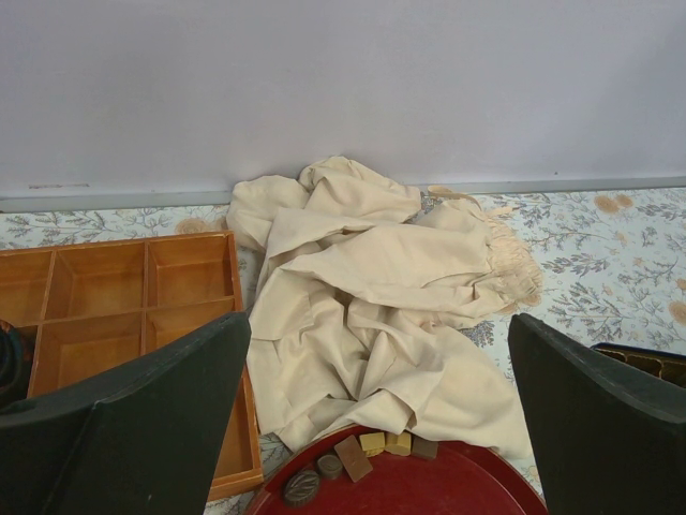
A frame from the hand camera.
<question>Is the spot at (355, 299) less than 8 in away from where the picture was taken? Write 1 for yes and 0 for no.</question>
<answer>0</answer>
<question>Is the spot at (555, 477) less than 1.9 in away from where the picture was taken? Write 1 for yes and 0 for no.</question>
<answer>0</answer>
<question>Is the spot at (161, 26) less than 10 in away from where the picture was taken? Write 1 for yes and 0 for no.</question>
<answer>0</answer>
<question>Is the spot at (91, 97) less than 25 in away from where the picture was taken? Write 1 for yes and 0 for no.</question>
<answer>1</answer>
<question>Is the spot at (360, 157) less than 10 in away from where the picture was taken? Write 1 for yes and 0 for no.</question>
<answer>0</answer>
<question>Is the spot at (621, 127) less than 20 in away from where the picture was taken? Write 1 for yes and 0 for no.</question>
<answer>0</answer>
